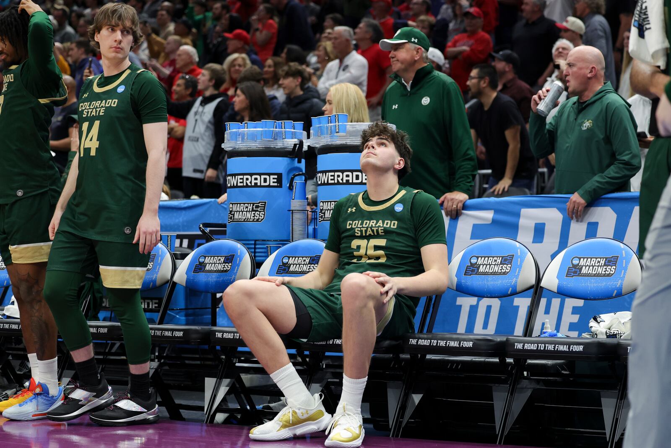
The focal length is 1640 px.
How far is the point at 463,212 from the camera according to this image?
34.3ft

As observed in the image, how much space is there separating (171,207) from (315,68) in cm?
853

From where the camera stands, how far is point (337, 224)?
889cm

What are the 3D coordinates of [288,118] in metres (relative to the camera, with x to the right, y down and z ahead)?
(-0.44, -0.99, 15.30)

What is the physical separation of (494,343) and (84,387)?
2214 mm

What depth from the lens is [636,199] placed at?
9555mm

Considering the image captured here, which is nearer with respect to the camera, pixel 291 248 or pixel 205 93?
pixel 291 248

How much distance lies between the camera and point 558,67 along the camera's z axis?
47.7 ft

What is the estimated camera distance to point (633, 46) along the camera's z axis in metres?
5.49

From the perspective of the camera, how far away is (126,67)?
8.48m

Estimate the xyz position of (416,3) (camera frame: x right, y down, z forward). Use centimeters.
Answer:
(104, -283, 2112)

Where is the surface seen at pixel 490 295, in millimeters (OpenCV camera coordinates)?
(838, 387, 8852)

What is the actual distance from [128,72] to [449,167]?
3.14m

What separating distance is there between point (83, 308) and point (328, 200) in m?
2.11

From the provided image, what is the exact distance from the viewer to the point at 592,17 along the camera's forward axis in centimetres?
1702

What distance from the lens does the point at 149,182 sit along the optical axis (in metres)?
8.09

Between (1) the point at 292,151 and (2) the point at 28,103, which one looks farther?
(1) the point at 292,151

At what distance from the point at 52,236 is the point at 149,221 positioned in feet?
3.32

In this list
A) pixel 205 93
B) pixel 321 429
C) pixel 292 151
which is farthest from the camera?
pixel 205 93

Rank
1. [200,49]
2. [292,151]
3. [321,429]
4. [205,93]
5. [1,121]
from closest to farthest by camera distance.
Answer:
[321,429] < [1,121] < [292,151] < [205,93] < [200,49]

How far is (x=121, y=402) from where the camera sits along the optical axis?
8320 mm

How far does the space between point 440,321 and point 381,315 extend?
2.70 m

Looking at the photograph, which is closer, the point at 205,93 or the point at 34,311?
the point at 34,311
